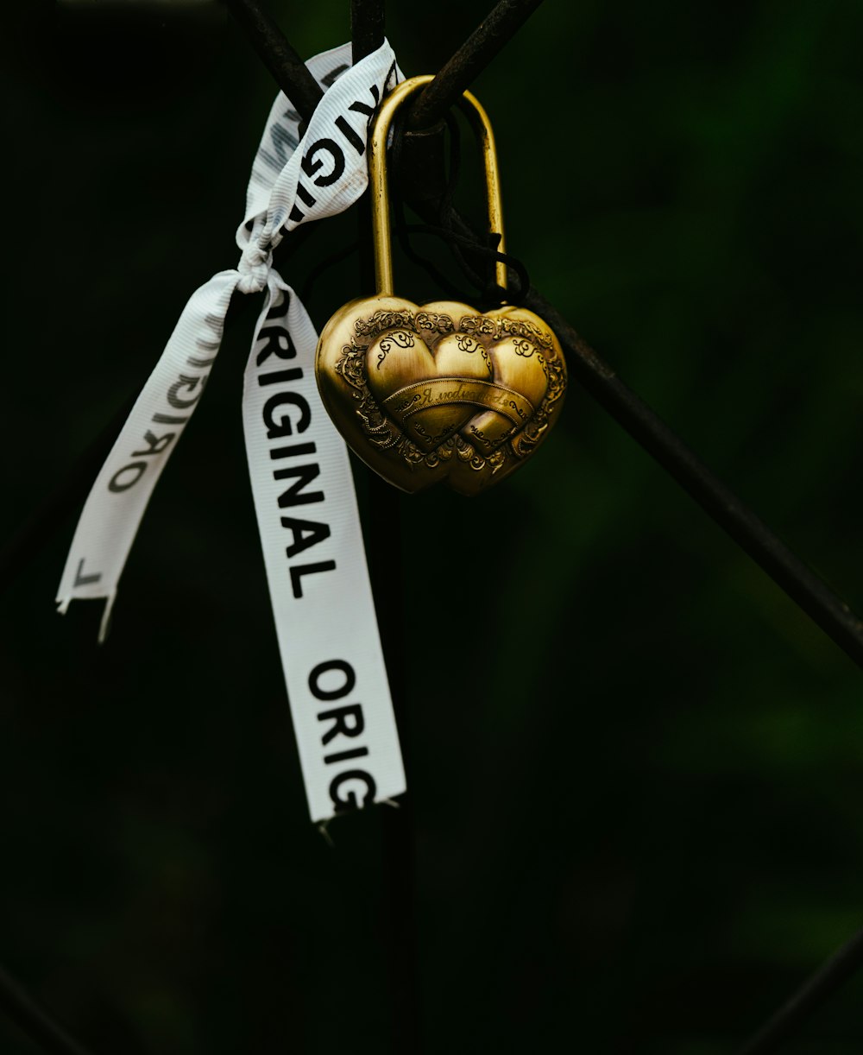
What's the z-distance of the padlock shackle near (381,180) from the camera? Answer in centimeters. 29.4 cm or so.
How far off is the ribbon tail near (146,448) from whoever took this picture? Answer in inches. It's roughly 12.8 in from the lens.
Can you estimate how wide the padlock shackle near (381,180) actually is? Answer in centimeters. Around 2.4 cm, I'd say.
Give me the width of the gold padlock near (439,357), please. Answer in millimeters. Somewhere near 45 mm.
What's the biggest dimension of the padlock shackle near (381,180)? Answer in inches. close to 1.6 in
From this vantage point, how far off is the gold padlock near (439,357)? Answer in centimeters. Close to 30.2 cm.
